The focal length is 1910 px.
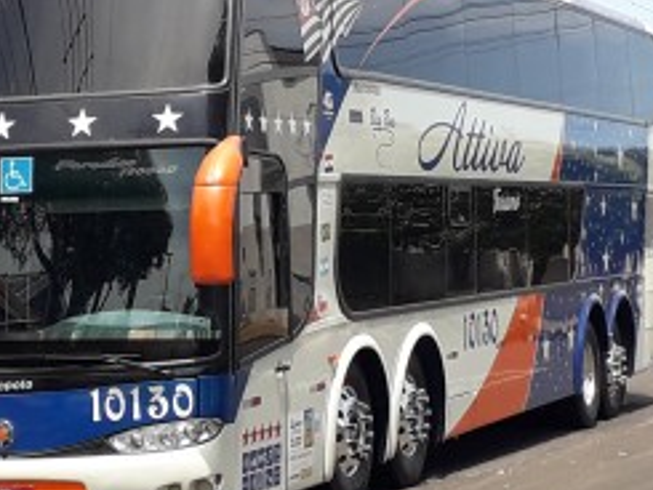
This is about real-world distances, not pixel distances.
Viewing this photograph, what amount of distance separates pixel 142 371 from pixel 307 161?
211 cm

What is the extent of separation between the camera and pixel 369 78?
13.4 meters

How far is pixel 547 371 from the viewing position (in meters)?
17.6

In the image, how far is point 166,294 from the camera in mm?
10867

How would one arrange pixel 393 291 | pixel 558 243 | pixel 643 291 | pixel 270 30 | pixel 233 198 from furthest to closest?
pixel 643 291 > pixel 558 243 > pixel 393 291 > pixel 270 30 > pixel 233 198

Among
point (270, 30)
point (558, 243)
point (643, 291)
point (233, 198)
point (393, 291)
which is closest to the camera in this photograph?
point (233, 198)

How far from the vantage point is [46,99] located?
36.2 feet

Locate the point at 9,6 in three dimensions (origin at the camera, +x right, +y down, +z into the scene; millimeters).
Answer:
(-1896, -1429, 11336)

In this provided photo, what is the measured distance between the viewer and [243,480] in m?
11.2

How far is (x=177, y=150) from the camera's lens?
10.9 m

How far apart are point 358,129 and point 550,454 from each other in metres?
4.71

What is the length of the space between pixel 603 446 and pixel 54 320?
7675 millimetres

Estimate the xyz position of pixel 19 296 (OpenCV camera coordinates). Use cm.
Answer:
(-177, 30, 1092)

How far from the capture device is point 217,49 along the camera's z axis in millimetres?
11044

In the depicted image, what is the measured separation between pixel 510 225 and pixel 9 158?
21.1 feet

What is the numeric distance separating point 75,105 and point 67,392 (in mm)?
1664

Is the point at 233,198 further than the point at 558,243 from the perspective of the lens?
No

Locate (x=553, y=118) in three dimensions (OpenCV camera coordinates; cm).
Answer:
(207, -116, 1766)

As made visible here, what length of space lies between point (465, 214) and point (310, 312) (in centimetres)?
341

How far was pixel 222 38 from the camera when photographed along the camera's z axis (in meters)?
11.1

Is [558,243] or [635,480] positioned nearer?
[635,480]

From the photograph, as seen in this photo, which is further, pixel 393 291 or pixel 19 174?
pixel 393 291

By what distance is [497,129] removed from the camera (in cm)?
1610
